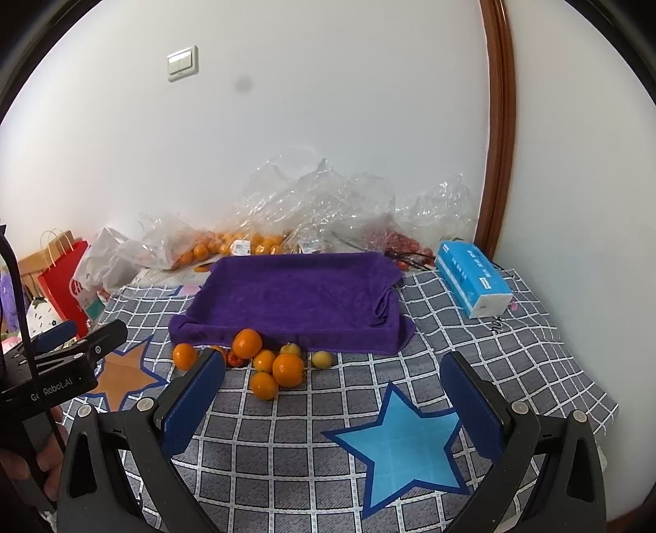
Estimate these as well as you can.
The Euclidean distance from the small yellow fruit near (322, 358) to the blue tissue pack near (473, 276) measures 0.272 m.
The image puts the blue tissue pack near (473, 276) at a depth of 0.369 m.
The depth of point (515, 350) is 0.302 m.
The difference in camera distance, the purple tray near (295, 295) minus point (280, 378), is 0.160 m.
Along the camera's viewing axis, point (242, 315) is 0.401 m out.
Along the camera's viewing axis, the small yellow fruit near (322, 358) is 0.317 m out.
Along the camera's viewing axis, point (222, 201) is 0.590 m out.
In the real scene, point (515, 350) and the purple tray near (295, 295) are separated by 0.381 m, point to point.
